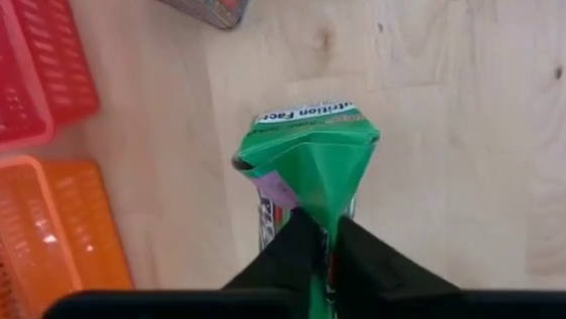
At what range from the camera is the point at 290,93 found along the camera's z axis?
0.200 meters

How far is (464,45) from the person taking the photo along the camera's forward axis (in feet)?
0.603

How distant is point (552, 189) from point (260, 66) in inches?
7.62

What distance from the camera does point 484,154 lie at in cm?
19.5

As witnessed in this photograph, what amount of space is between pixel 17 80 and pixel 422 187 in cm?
27.2

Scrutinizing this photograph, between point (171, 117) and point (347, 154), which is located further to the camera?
point (171, 117)

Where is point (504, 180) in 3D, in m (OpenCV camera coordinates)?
(0.136, 0.013, 0.198)

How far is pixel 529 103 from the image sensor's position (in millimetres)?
189

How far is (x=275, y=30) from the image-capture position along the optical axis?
0.634 ft

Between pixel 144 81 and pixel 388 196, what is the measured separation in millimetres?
172

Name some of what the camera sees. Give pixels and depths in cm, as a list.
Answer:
- green packet (312,156): 8.9 cm

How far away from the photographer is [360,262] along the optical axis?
6.8cm

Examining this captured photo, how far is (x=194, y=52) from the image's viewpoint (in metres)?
0.200

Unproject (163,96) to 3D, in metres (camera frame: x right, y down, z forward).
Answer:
(-0.076, -0.040, 0.208)

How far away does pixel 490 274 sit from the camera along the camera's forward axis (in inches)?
8.29

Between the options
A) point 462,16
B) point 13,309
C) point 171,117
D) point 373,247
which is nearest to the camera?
point 373,247

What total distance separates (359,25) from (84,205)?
0.666 ft

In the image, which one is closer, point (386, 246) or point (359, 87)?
point (386, 246)
